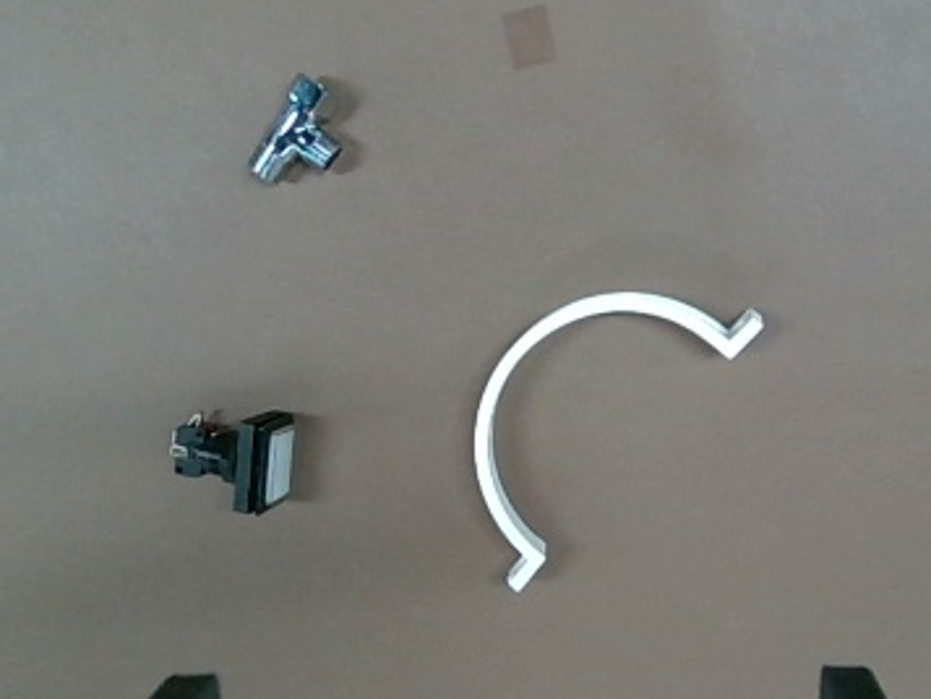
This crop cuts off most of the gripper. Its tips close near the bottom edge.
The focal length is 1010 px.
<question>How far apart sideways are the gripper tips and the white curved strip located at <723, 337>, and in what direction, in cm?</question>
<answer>right: 8.0cm</answer>
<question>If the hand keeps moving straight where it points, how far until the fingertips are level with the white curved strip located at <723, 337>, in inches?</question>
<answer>approx. 14.6in</answer>
